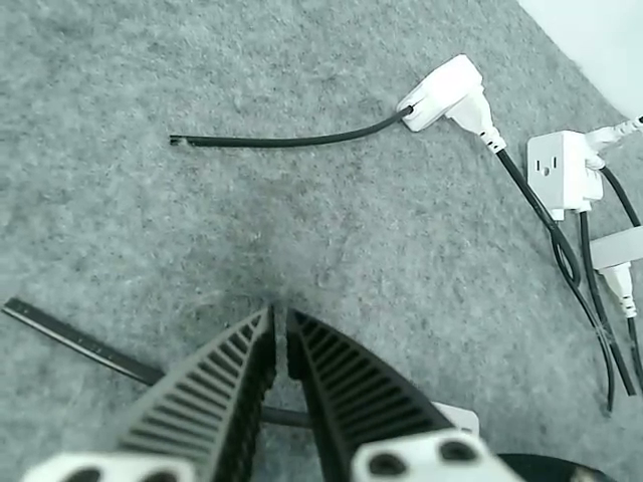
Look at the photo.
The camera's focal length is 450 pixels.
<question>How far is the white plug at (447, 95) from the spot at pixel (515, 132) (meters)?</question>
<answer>0.110 metres</answer>
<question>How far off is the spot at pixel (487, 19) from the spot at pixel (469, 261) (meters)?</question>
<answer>0.208 metres</answer>
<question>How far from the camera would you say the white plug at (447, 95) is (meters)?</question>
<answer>0.239 metres</answer>
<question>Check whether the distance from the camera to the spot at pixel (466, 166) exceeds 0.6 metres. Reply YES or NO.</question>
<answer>NO</answer>
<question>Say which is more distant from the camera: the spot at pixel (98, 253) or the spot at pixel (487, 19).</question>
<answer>the spot at pixel (487, 19)</answer>
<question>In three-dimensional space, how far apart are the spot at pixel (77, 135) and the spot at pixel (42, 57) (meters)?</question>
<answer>0.030 metres</answer>
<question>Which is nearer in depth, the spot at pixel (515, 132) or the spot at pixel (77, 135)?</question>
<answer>the spot at pixel (77, 135)</answer>
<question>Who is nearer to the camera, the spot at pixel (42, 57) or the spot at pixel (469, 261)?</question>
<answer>the spot at pixel (42, 57)</answer>
